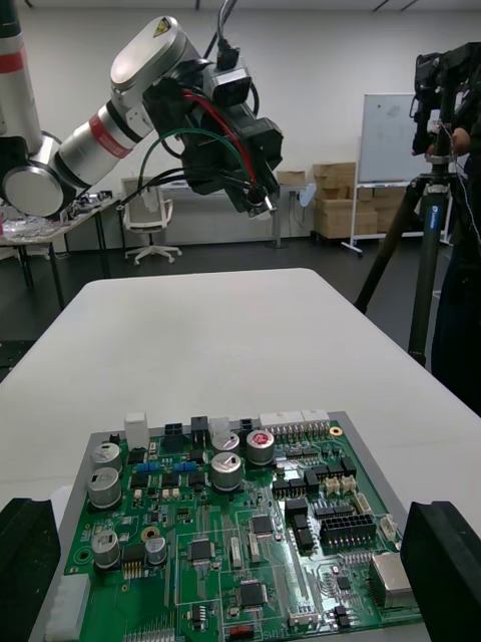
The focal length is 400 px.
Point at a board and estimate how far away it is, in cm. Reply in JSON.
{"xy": [286, 589], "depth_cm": 18.0}
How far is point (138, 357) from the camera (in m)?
0.733
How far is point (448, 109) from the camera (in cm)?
92.5
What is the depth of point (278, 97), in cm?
462.1
